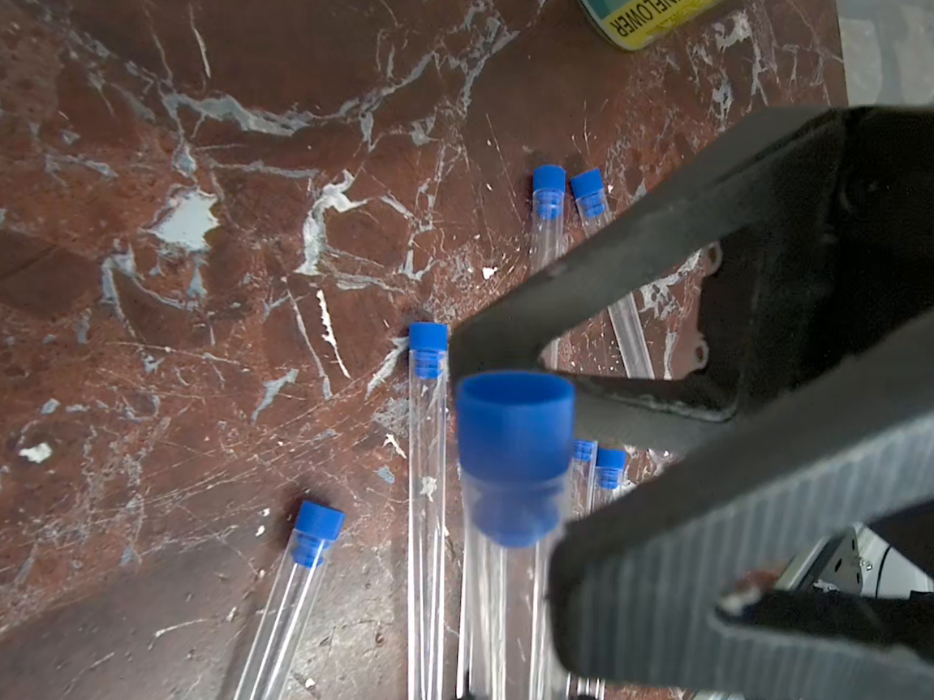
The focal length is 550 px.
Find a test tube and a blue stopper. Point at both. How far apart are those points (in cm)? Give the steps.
Test tube: at (261, 684), depth ≈ 19.5 cm
Blue stopper: at (320, 521), depth ≈ 19.3 cm
Difference across the image ≈ 5.9 cm
Depth difference = 19.5 - 19.3 = 0.2 cm
Distance = √(difference across the image² + depth difference²) = √(5.9² + 0.2²) = 5.9 cm
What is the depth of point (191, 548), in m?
0.180
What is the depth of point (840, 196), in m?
0.102
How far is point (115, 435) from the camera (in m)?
0.166
